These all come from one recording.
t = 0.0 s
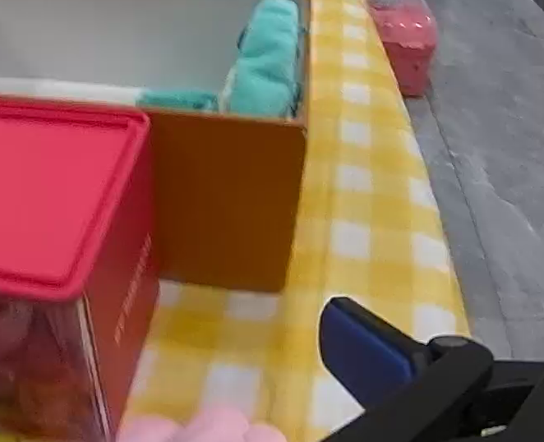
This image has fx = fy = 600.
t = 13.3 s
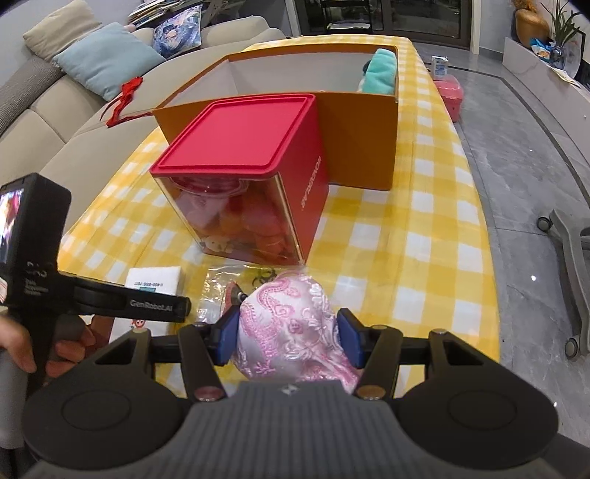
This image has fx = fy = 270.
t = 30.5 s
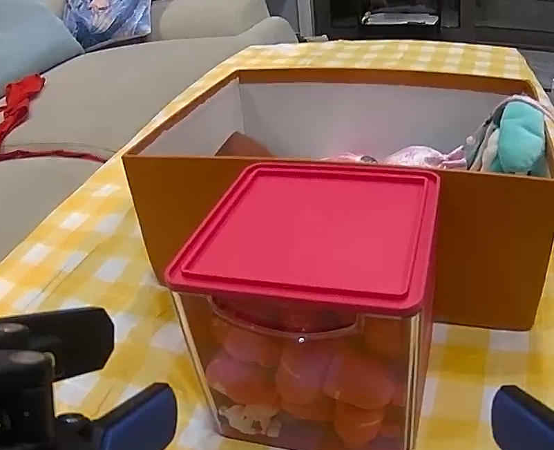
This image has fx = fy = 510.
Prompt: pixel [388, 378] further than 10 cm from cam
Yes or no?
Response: yes

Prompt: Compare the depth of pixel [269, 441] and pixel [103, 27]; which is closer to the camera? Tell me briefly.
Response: Pixel [269, 441], by the look of it.

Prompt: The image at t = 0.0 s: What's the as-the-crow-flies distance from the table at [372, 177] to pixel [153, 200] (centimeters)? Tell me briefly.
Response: I get 19.8 cm.

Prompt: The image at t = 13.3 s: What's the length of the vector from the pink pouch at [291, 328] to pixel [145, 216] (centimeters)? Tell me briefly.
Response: Estimated: 31.9 cm.

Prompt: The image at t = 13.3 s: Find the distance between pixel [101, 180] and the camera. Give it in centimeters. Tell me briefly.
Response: I'd estimate 47.1 cm.

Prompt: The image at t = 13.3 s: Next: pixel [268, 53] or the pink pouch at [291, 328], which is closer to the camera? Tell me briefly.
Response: The pink pouch at [291, 328], I think.

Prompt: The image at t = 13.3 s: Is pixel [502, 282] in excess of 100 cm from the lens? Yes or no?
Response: no

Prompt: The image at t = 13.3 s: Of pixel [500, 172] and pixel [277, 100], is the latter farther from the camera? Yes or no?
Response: no

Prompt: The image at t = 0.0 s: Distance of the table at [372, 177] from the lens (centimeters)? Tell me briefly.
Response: 45.1 cm, roughly.

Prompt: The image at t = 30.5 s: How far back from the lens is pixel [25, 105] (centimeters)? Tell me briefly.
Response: Roughly 88.7 cm from the viewpoint.

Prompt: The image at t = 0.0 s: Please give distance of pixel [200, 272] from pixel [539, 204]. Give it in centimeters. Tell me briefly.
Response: Around 93.4 cm, point to point.

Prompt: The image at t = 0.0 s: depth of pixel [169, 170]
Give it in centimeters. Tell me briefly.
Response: I'd estimate 30.3 cm.

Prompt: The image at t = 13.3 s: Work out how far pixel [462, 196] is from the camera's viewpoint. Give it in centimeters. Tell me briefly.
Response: 27.2 cm, roughly.

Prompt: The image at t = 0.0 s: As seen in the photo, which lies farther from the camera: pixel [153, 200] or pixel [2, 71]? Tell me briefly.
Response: Pixel [2, 71] is further away.

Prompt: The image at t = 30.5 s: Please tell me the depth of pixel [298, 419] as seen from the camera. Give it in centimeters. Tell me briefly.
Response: Approximately 25.8 cm.

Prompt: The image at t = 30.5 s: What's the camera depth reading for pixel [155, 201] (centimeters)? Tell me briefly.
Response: 36.9 cm or so.

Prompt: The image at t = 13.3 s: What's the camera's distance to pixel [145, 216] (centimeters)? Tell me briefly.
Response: About 35.1 cm.

